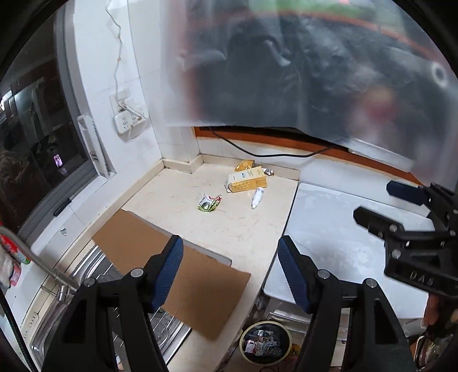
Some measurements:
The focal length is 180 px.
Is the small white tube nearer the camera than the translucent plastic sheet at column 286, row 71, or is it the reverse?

The translucent plastic sheet

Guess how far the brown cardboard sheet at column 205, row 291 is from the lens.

32.8 cm

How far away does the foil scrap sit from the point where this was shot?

60.5 cm

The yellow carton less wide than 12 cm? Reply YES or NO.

YES

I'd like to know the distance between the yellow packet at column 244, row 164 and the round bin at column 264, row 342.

87.3 cm

